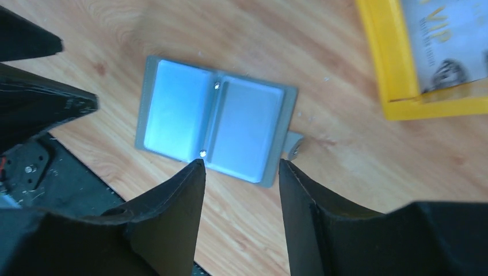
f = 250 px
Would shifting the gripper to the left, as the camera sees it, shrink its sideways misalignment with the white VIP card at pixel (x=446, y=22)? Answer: no
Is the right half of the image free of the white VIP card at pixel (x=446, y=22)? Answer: no
